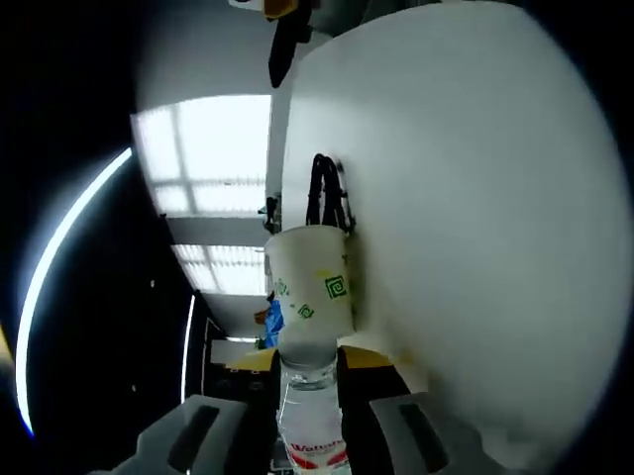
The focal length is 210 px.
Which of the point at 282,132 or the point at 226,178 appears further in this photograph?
the point at 226,178

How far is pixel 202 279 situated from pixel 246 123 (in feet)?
11.290

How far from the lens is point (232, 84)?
4.906ft

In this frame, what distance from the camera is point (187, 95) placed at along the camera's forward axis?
1.450 m

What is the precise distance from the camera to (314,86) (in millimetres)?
412

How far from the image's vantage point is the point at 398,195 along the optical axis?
12.2 centimetres

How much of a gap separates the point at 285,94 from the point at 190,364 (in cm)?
507.0

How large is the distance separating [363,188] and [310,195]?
138 millimetres

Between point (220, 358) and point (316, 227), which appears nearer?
point (316, 227)

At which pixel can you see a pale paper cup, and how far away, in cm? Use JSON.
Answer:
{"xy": [311, 282], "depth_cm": 15.2}

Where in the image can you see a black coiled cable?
[327, 193]

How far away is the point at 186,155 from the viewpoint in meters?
2.028

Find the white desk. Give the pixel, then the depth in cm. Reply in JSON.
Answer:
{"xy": [475, 198], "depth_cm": 6.5}

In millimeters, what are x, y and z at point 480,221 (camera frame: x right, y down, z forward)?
(66, -11, 63)

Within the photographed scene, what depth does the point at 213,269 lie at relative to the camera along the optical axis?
12.641 ft

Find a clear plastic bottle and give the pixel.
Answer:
(313, 416)

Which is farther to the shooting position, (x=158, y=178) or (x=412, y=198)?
(x=158, y=178)

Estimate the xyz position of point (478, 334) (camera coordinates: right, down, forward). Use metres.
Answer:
(0.066, 0.034, 0.059)

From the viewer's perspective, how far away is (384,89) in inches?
4.83

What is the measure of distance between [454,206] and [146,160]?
3.134 meters

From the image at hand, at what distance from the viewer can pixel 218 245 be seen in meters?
3.301
